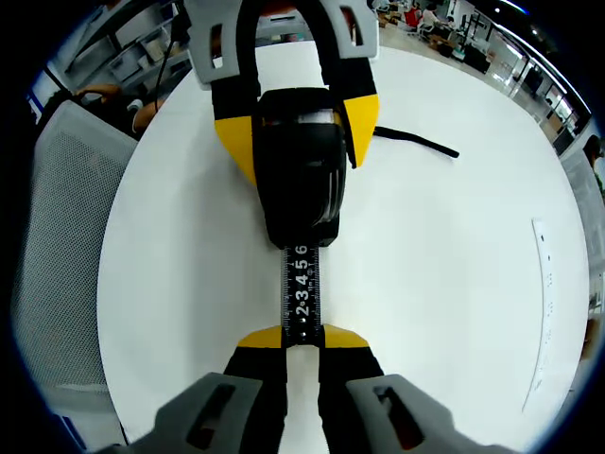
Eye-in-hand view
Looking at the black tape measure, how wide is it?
0.023 metres
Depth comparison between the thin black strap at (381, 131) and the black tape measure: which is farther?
the thin black strap
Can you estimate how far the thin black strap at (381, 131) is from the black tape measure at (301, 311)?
0.179 metres
